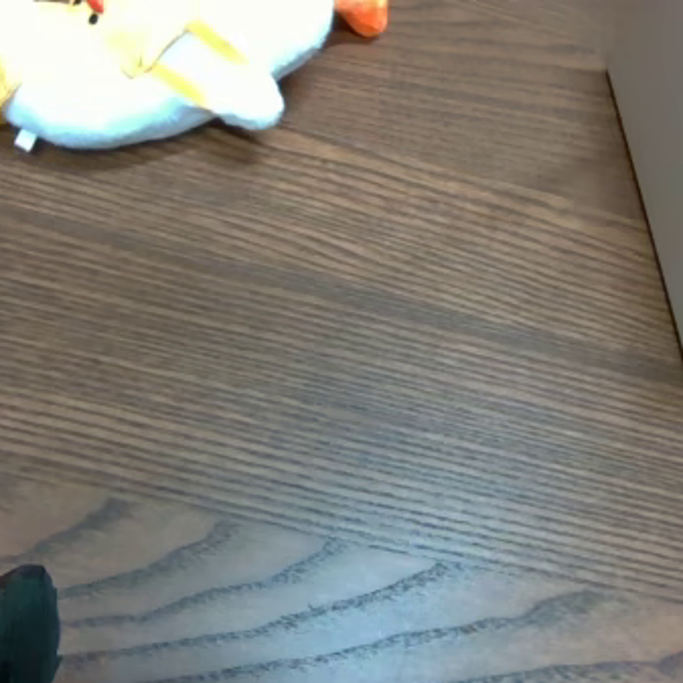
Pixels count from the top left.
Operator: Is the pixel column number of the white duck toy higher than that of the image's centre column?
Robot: no
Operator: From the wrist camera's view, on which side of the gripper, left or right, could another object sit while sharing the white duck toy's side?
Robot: left
